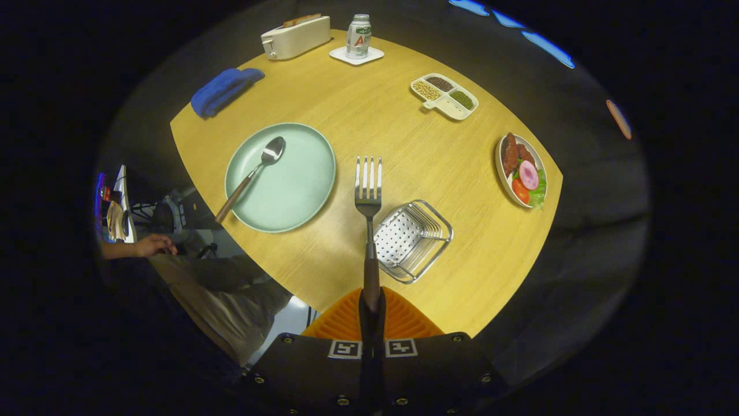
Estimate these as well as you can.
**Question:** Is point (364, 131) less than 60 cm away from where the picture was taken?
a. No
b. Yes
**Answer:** b

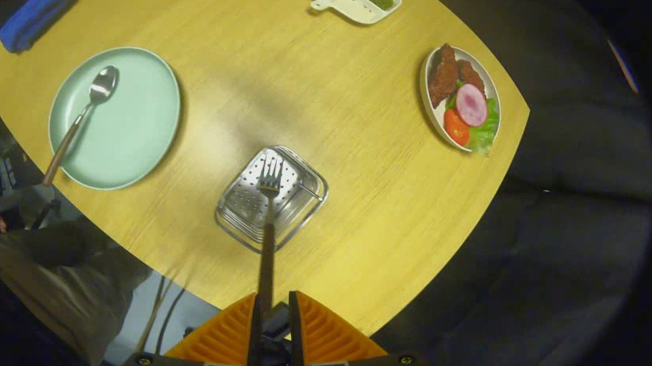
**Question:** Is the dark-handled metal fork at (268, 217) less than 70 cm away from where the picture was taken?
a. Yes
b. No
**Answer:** a

